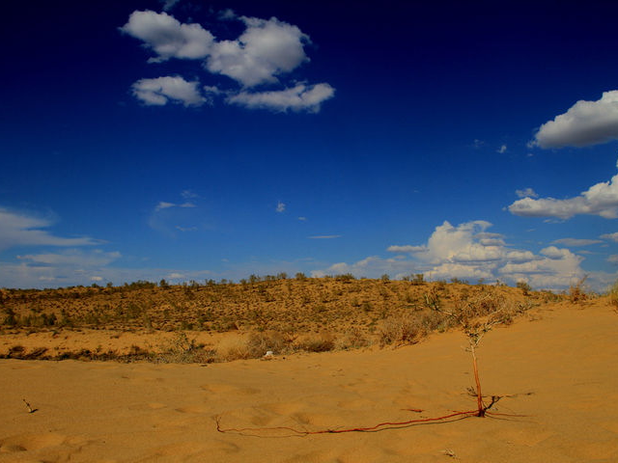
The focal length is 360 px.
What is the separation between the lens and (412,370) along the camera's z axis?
703 cm

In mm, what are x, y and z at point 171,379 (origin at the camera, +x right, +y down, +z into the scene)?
(-2045, 2223, 5469)

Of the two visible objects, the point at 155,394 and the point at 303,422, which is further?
the point at 155,394

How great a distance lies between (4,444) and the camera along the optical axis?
288cm

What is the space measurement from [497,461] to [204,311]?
2615 centimetres

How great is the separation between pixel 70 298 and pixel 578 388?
3661cm

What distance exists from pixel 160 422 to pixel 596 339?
7912mm

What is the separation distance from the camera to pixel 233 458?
276 cm

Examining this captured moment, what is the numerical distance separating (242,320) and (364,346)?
1311cm

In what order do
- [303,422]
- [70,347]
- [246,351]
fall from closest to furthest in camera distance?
[303,422], [246,351], [70,347]

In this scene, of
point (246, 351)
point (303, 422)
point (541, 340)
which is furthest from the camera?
point (246, 351)

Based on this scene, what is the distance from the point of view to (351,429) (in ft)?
11.1

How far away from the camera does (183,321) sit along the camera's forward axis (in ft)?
72.7

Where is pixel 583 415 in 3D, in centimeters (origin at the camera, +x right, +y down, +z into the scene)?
(282, 190, 362)

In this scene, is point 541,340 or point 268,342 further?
point 268,342

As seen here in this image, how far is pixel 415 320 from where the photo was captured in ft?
37.1

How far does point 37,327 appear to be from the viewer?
19.7m

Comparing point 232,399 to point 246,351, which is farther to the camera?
point 246,351

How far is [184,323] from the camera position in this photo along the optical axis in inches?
823

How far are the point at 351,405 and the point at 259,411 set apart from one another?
1171 mm

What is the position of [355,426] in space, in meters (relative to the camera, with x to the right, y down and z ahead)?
(0.46, 1.93, 3.53)

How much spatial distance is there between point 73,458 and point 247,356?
8387 mm

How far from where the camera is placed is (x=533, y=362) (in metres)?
6.42
